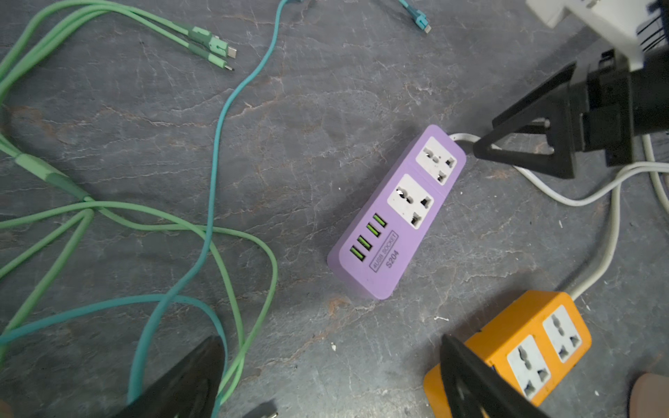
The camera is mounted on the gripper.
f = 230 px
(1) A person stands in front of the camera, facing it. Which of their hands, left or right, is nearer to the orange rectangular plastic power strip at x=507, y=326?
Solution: left
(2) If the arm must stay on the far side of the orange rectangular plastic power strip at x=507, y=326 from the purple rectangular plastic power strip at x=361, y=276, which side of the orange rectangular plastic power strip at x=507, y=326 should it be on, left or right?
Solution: right
